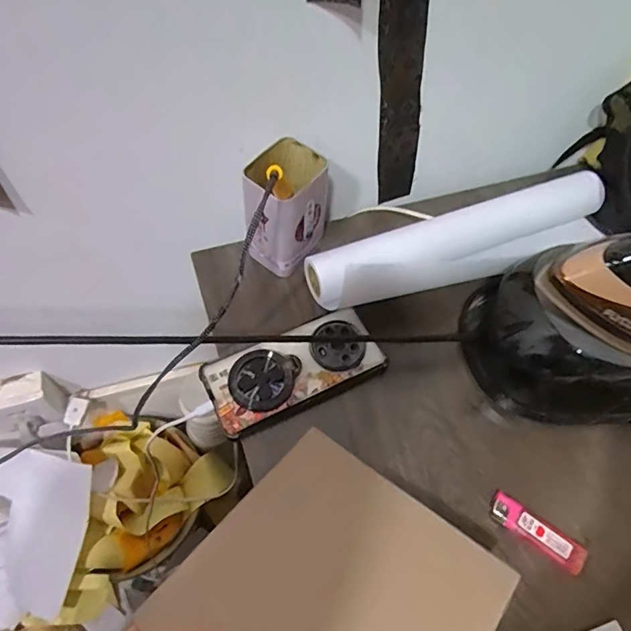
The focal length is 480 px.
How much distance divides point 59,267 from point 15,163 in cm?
19.7

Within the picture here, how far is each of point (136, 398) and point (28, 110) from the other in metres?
0.622

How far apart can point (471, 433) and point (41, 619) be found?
0.692 m

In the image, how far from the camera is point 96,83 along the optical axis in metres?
0.288

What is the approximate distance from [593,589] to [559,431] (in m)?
0.124

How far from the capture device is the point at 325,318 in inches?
18.69

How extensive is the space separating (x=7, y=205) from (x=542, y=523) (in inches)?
21.01

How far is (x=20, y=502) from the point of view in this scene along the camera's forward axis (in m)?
0.749

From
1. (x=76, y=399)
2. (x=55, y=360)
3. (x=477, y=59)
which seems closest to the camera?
(x=477, y=59)

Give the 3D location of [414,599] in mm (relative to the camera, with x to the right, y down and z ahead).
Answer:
(64, 183, 309)

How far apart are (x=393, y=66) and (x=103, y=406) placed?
0.654 meters

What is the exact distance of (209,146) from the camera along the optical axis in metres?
0.455

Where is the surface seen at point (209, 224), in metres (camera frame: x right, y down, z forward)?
(-0.122, -0.104, 0.550)

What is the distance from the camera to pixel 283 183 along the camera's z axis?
1.611 feet

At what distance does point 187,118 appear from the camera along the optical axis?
15.87 inches

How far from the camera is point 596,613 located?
37.1cm

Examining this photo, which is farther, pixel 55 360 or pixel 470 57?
pixel 55 360

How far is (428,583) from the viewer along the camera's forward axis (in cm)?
31.4

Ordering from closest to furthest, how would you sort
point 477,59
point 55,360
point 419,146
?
point 477,59 → point 419,146 → point 55,360

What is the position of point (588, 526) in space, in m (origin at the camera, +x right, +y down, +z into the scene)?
(0.226, 0.175, 0.397)

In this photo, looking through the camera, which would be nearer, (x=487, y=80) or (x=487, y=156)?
(x=487, y=80)

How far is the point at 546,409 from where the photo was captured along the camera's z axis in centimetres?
42.1

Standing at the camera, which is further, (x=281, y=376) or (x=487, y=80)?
(x=487, y=80)
